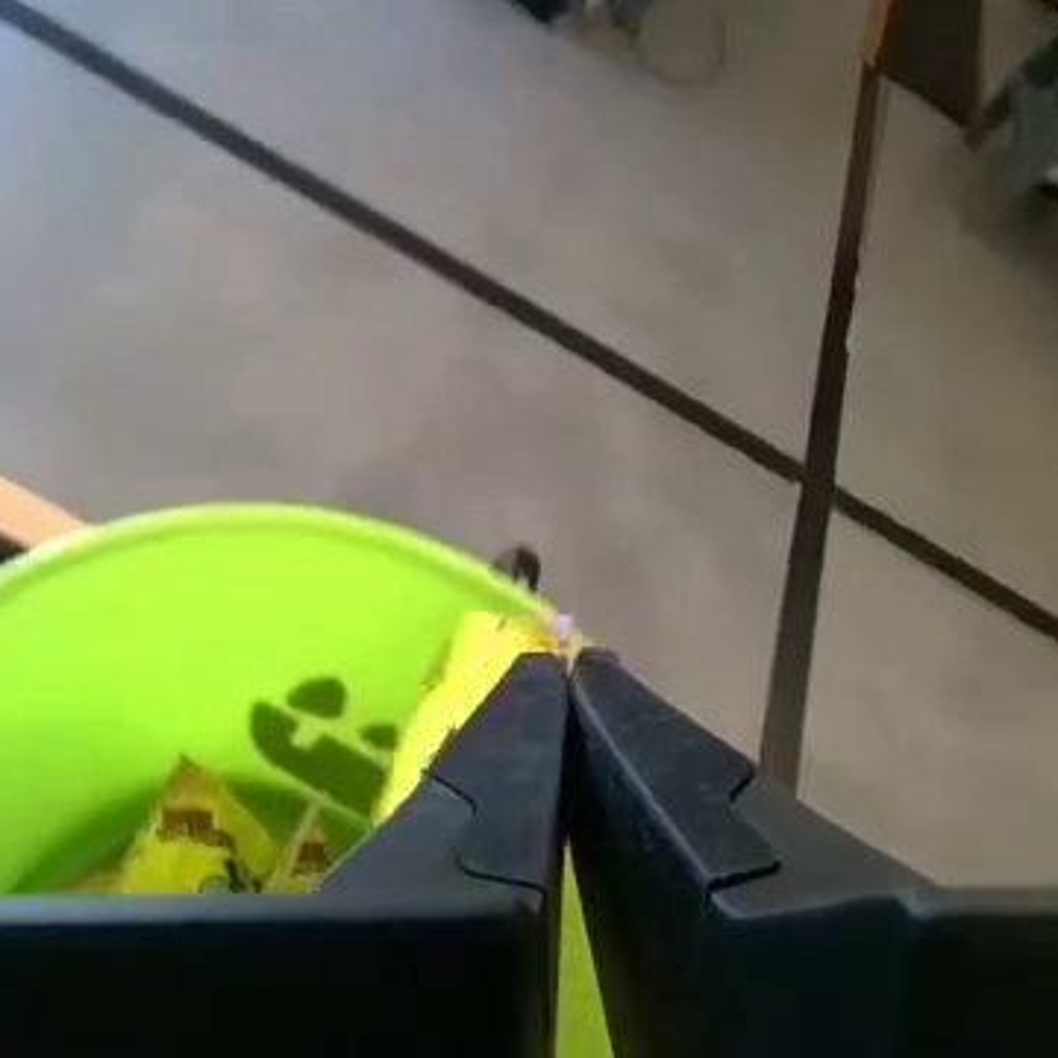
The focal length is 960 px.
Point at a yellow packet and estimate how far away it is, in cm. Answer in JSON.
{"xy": [201, 850], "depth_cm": 21.2}
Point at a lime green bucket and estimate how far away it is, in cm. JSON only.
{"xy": [218, 633], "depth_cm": 18.6}
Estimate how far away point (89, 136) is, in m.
1.568
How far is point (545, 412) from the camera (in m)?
1.665
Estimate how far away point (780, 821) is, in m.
0.066
